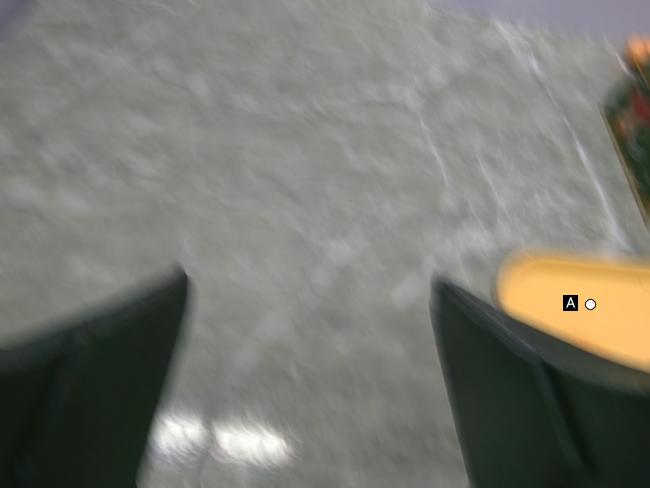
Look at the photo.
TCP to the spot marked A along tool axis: 0.054 metres.
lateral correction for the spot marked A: Right.
